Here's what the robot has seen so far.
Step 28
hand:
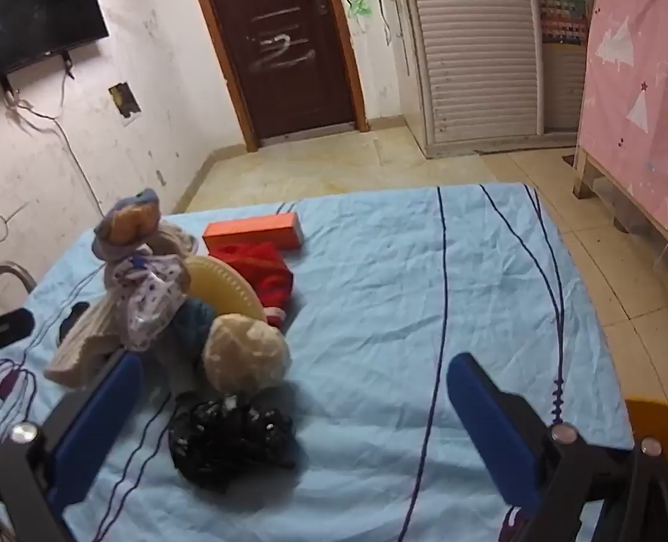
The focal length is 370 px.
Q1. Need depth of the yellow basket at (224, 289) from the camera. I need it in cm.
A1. 22.0 centimeters

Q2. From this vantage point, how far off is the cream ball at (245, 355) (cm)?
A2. 19.5 centimeters

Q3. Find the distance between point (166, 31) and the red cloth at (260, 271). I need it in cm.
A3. 253.7 centimeters

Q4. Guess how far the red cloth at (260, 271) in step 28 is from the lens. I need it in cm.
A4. 27.5 centimeters

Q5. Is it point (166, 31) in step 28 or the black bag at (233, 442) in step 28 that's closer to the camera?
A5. The black bag at (233, 442) in step 28

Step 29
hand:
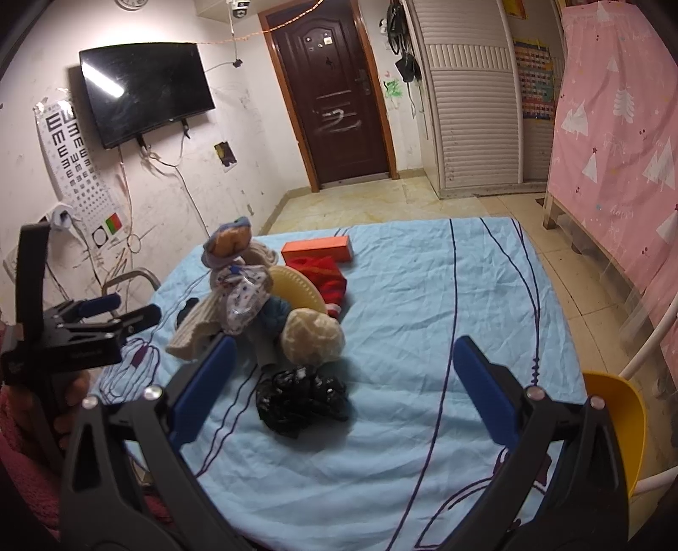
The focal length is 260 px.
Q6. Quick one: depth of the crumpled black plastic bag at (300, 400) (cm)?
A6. 16.1 centimeters

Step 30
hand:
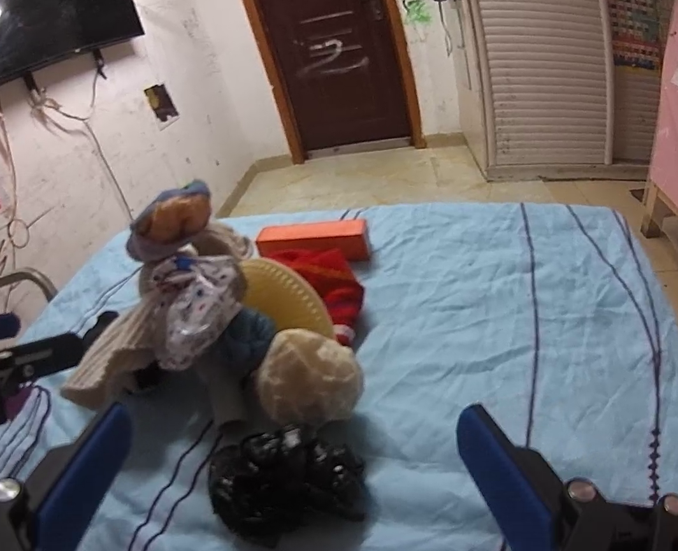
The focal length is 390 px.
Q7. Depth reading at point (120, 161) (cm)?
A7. 133.2 centimeters

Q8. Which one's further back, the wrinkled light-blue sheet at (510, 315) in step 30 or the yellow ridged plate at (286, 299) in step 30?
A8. The wrinkled light-blue sheet

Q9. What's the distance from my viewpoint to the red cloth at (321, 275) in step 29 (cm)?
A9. 27.6 centimeters

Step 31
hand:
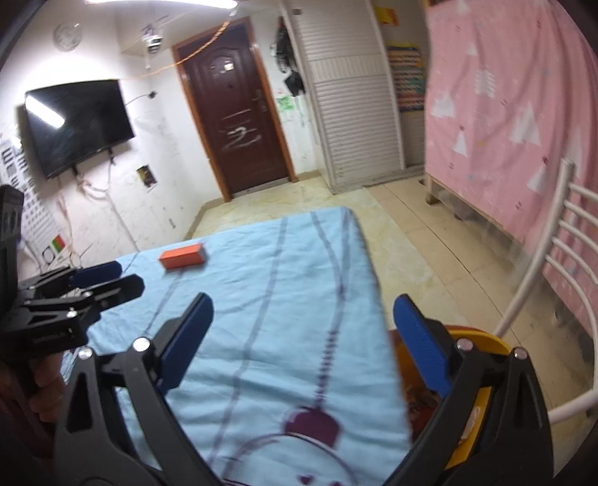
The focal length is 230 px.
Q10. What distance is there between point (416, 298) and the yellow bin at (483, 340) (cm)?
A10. 85.8 centimeters

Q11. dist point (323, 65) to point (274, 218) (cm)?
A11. 139.6 centimeters

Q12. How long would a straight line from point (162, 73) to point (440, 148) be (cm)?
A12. 276.4 centimeters

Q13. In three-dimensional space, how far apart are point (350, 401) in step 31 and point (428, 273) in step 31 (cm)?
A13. 116.8 centimeters

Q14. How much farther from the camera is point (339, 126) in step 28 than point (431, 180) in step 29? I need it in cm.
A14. 35.0 centimeters

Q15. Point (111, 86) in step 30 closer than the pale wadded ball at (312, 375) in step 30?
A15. No

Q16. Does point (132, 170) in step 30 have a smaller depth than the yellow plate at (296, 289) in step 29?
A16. No

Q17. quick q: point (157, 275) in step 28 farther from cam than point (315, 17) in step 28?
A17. No

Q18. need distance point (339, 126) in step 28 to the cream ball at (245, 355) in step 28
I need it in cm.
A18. 255.8 centimeters

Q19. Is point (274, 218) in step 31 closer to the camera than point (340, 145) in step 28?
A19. Yes

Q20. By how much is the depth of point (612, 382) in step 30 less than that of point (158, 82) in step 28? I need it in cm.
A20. 166.0 centimeters

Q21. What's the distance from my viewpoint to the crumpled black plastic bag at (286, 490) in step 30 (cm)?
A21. 14.0 centimeters

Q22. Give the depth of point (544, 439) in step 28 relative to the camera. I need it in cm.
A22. 6.9 centimeters

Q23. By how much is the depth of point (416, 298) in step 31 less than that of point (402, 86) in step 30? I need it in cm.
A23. 127.2 centimeters

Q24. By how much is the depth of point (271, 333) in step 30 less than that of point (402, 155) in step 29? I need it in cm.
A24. 215.0 centimeters

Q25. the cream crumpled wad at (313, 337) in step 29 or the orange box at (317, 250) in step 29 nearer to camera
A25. The cream crumpled wad

